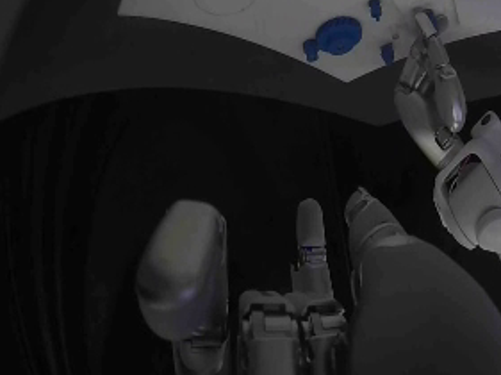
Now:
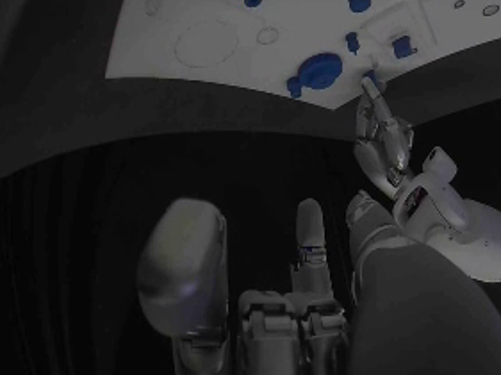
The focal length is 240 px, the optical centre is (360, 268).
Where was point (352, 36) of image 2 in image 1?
[375, 2]
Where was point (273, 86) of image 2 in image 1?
[289, 47]
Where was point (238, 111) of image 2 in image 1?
[250, 71]
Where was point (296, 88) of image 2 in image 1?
[313, 51]
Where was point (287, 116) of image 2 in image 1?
[300, 84]
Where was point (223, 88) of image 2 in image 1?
[238, 42]
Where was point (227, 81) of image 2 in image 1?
[243, 34]
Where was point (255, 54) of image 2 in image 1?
[275, 8]
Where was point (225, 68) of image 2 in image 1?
[242, 20]
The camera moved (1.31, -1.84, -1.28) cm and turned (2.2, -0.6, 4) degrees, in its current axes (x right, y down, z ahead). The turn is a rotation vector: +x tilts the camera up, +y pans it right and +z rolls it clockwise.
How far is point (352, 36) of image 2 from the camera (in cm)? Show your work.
Match in image 1: (375, 2)
Lens distortion: too large to triangulate
Depth ≈ 23.4 cm
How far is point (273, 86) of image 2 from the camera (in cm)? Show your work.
Match in image 1: (289, 47)
Lens distortion: too large to triangulate
Depth ≈ 29.0 cm
